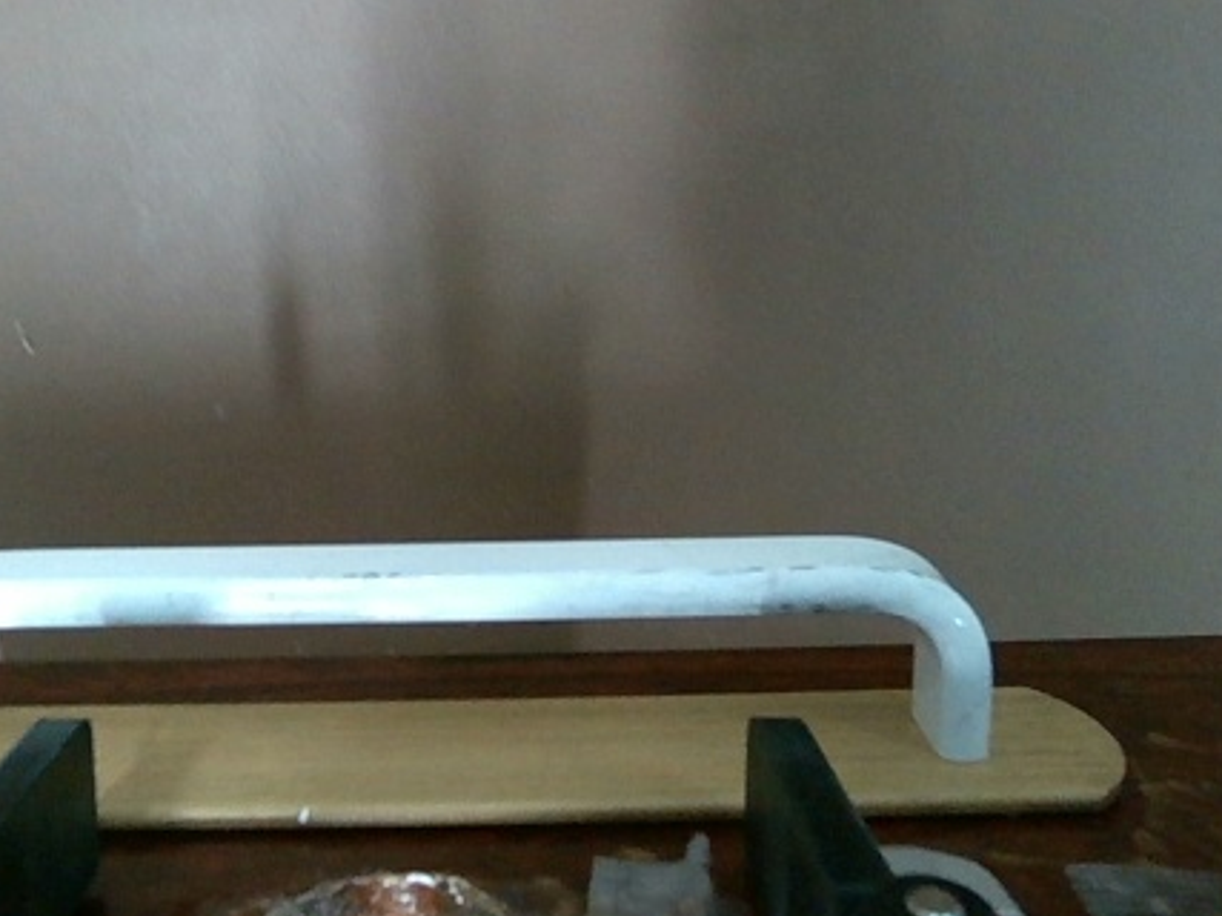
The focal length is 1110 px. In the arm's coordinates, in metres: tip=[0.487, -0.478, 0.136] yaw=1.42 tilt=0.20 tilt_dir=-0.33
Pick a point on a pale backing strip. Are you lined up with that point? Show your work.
Pale backing strip: pixel (424, 762)
Spot straight below the gripper: (420, 749)
Error right in the picture ≈ 0.000 m
Error up in the picture ≈ -0.006 m
Picture right, in the arm's axes = (cos(yaw), sin(yaw)) = (cos(1.42), sin(1.42)) = (0.150, 0.989)
Picture up, in the arm's axes = (-sin(yaw), cos(yaw)) = (-0.989, 0.150)
Move = error right × picture right + error up × picture up = 0.000 × (0.150, 0.989) + (-0.006) × (-0.989, 0.150) = (0.006, -0.001) m
Target = tip + move = (0.487, -0.478) + (0.006, -0.001) = (0.493, -0.479) m
Length of the move = √(0.006² + (-0.001)²) = 0.006 m
Lined up (within 0.02 m)? 0.006 < 0.02, so yes
